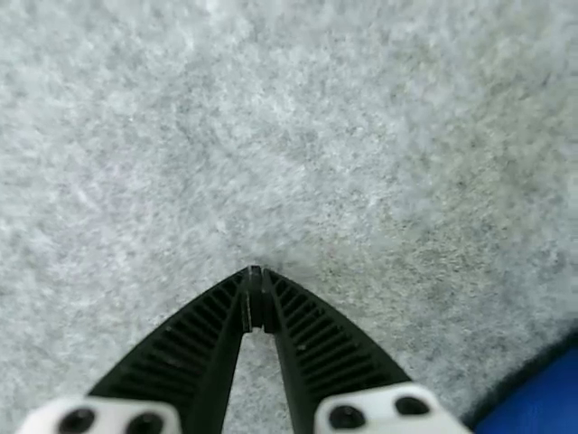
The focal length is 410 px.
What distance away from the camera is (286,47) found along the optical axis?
107 millimetres

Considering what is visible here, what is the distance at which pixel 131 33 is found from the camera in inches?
4.15

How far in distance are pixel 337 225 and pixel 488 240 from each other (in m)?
0.046

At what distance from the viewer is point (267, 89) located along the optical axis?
11.0 centimetres

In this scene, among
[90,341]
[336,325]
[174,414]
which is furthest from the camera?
[90,341]

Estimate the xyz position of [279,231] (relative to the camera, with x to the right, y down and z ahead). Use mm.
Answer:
(0, 6, 122)

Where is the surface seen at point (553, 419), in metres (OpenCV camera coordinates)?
(0.079, 0.059, 0.117)

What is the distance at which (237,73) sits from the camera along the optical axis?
109 millimetres

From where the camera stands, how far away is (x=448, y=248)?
12.5cm

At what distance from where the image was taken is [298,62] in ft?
0.355

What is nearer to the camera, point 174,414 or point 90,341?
point 174,414

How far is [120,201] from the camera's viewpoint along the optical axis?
0.389ft

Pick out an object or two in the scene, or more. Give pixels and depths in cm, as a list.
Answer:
- grey table (361,136): 11.4 cm

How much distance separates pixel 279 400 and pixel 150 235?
71mm

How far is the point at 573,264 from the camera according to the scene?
127mm

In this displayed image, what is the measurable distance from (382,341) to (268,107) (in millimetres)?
83

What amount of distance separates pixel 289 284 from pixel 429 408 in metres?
0.048

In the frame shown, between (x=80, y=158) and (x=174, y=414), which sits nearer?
(x=174, y=414)
